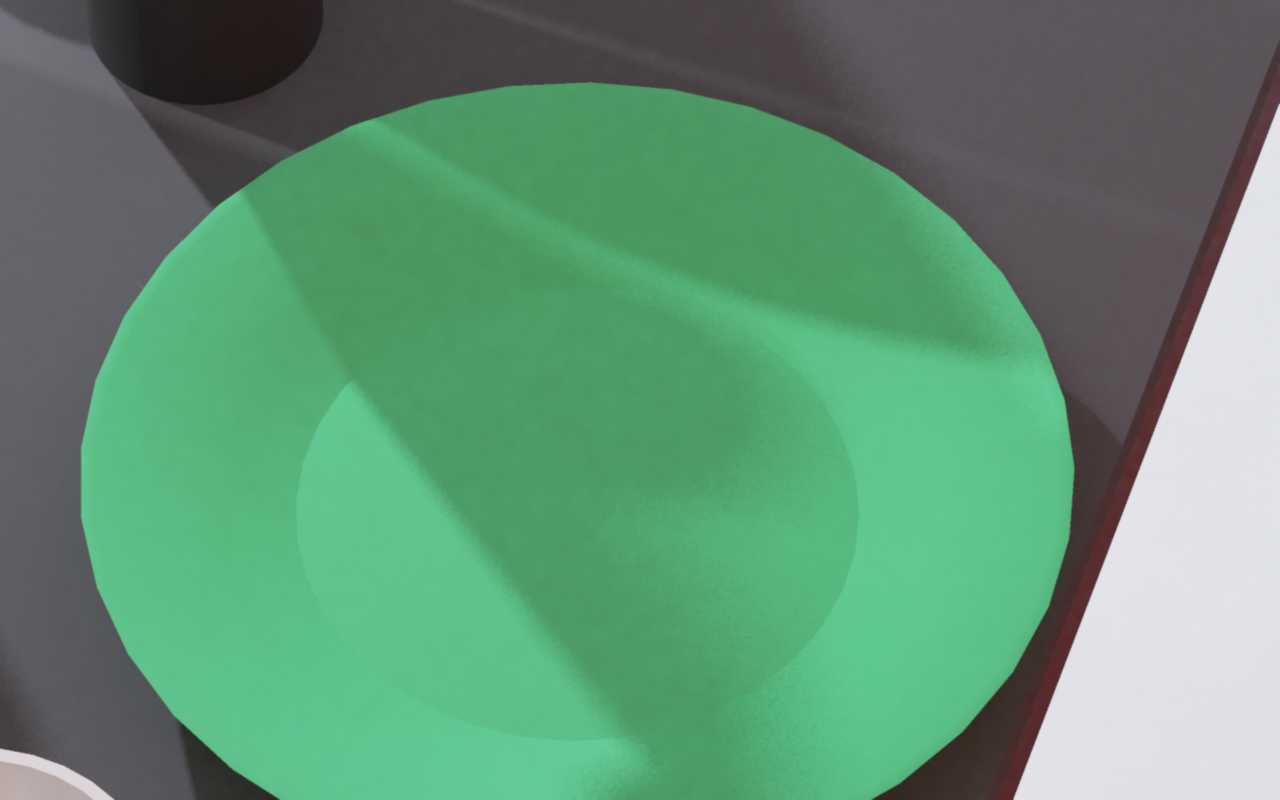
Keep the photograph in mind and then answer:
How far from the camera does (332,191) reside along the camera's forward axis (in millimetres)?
1321

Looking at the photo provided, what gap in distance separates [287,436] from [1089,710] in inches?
29.24

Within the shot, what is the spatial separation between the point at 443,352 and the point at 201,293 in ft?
0.197

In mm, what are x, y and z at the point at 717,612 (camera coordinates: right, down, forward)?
(18, 49, 1263)

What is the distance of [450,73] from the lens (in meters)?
1.369

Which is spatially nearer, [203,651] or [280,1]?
[203,651]

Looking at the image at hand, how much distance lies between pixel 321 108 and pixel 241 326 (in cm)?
8.4

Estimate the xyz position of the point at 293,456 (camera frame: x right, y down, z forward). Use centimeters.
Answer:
(-8.2, 1.3, 128.9)

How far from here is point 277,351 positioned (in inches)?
51.25

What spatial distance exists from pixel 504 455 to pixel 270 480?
56 mm

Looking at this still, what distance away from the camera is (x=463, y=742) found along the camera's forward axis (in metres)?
1.238

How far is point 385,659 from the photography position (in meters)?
1.254

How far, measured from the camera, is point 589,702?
1247mm

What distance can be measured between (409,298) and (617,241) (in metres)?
0.053

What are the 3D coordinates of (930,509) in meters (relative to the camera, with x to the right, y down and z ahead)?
(0.068, 0.026, 1.274)

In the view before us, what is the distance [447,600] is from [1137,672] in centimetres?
76.6

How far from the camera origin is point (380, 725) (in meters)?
1.238

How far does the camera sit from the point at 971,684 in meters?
1.230

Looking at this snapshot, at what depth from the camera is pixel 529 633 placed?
125.9 centimetres
